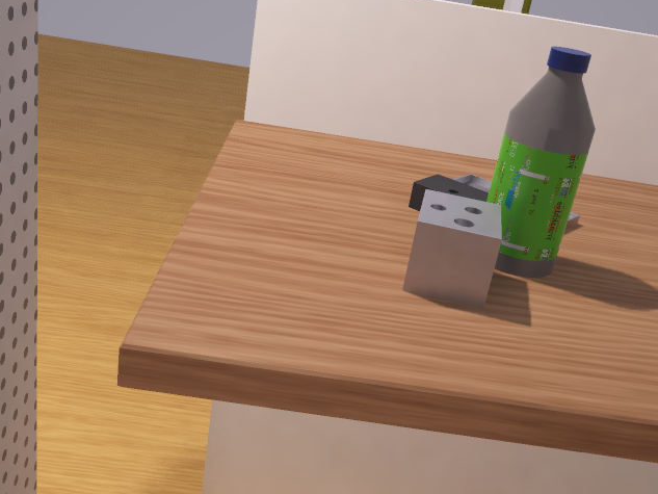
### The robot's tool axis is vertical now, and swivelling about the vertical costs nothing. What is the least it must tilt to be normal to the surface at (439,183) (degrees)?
0

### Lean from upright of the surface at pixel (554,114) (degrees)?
30

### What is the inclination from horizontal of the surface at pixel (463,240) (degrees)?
90

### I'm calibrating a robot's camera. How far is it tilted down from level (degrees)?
24

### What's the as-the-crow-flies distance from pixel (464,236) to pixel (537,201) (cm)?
9.0

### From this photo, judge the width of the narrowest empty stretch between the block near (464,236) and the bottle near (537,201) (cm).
0.8

